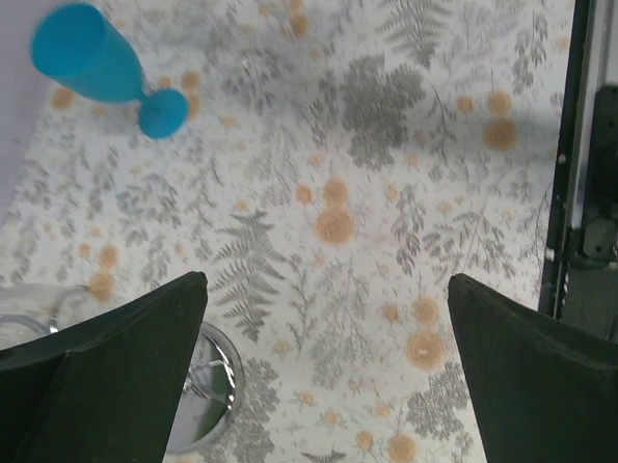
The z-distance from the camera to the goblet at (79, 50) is 0.434 m.
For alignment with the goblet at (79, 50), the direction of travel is left.
